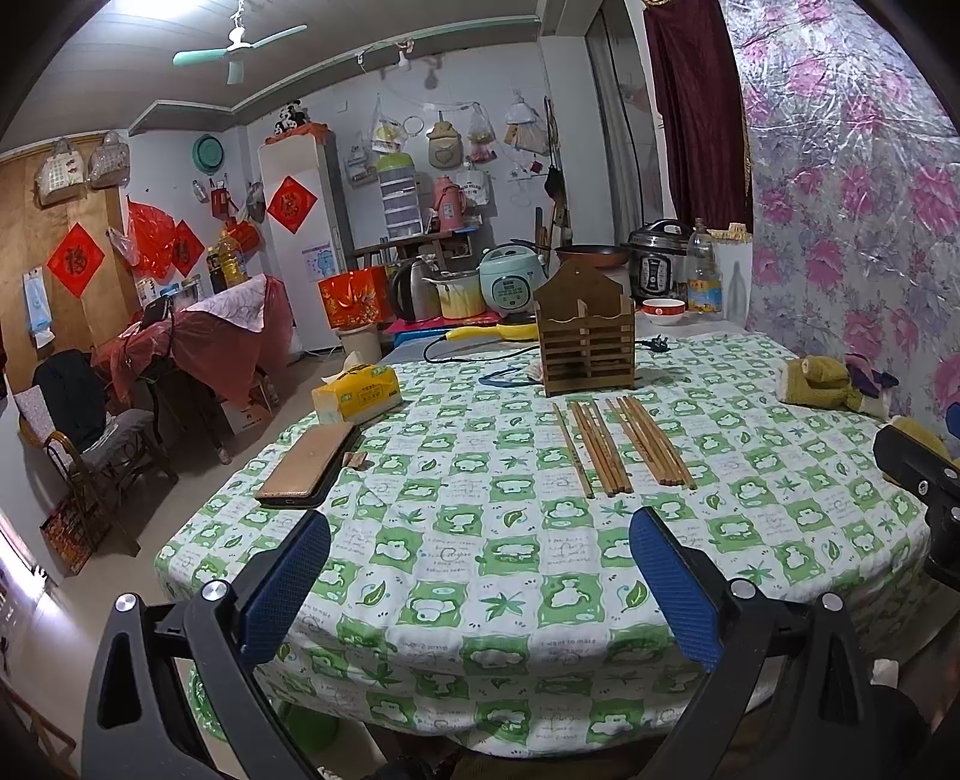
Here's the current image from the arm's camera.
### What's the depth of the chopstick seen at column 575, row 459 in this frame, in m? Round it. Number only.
0.39

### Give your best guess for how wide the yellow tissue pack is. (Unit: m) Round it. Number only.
0.08

